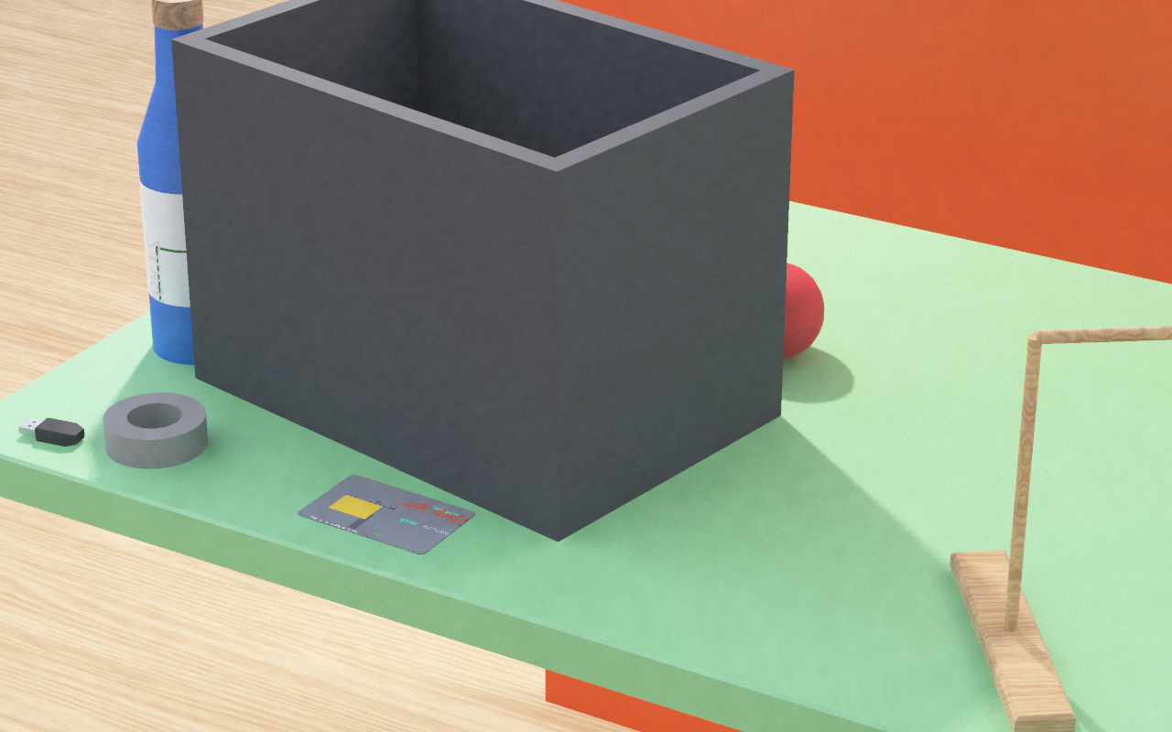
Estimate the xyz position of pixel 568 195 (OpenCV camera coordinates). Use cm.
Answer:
(-0.9, -8.8, 139.8)

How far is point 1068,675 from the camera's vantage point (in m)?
1.36

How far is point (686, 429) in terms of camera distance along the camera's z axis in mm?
1546

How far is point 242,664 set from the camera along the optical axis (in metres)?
2.48

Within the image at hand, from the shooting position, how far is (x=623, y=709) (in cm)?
238.5

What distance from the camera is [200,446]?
157.1cm

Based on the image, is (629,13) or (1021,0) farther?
(629,13)

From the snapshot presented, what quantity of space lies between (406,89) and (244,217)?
0.598 ft

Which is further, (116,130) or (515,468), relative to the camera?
(116,130)

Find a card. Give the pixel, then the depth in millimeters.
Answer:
[386, 514], 1509 millimeters

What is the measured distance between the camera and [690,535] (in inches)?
58.67

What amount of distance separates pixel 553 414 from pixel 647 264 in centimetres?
9.8

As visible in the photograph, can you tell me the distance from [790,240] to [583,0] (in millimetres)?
359

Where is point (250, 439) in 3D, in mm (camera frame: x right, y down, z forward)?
(-198, 43, 1589)

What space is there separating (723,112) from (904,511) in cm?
24.6

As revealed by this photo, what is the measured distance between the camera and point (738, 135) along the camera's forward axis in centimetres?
149.7

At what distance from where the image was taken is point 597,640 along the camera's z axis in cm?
139.7

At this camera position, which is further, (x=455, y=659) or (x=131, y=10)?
(x=131, y=10)
